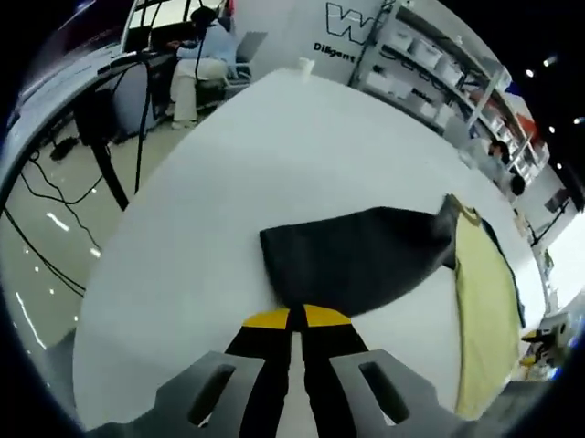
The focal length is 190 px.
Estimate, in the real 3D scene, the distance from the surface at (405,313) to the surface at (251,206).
193mm.

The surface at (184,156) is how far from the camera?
208mm.

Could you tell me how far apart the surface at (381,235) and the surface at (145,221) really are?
248mm.

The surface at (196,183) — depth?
189mm.

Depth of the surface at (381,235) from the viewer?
202mm.

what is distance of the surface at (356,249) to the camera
182mm.

